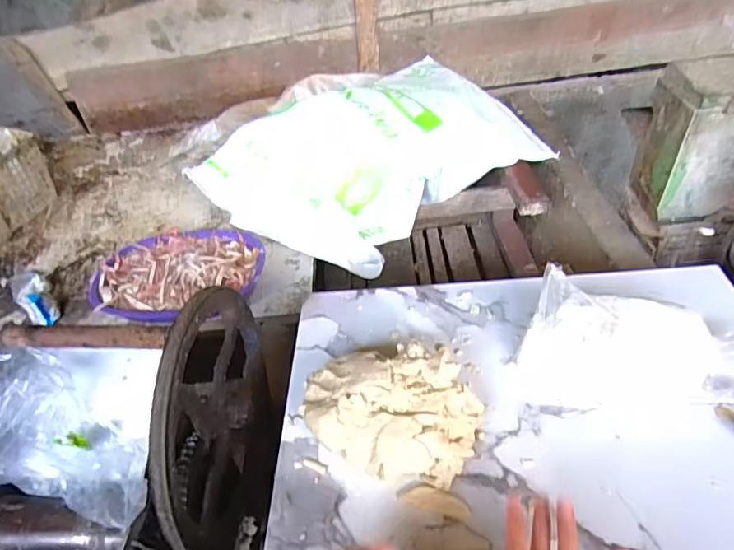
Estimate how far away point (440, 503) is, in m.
0.43
